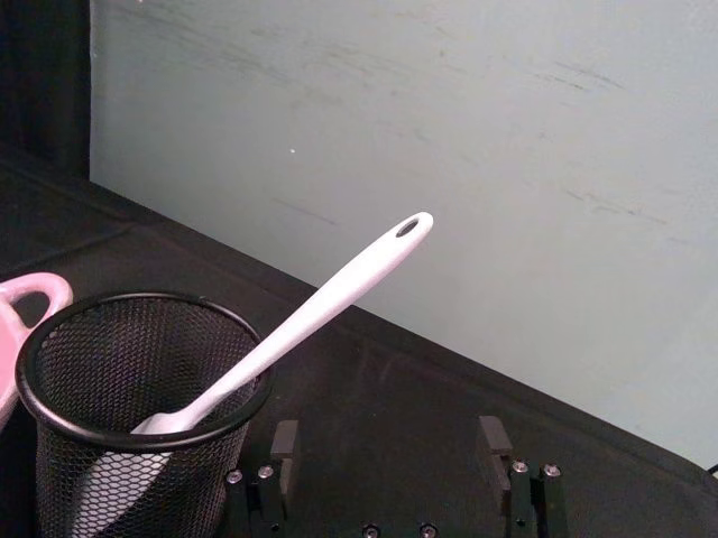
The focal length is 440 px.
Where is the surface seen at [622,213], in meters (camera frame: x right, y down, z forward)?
(0.362, -0.077, 0.602)

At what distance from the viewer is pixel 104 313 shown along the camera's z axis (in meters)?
0.193

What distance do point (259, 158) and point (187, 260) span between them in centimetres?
37.1

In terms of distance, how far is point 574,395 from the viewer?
727 millimetres

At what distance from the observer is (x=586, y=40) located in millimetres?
544

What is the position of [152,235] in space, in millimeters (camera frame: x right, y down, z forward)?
(-203, -33, 432)

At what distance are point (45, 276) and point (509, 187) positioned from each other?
0.572 meters

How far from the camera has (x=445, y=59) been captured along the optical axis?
0.602 metres

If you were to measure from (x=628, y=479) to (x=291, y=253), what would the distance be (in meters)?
0.591

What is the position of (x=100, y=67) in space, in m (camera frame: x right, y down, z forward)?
(-0.455, -0.357, 0.772)

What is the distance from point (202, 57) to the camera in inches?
27.90

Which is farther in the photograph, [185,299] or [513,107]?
[513,107]

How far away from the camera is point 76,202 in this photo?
17.38 inches

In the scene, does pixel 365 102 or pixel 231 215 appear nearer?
pixel 365 102

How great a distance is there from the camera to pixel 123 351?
0.209m

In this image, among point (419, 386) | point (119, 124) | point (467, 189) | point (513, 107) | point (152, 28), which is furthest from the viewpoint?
point (119, 124)

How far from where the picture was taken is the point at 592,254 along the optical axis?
63.4 cm

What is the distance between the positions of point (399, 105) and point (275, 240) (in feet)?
1.040

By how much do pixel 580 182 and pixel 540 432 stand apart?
387 mm

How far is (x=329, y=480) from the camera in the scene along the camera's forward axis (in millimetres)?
267

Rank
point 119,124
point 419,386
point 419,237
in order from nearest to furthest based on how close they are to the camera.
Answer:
point 419,237 → point 419,386 → point 119,124

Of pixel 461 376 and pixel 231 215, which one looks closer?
pixel 461 376

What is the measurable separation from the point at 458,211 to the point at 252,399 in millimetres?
558
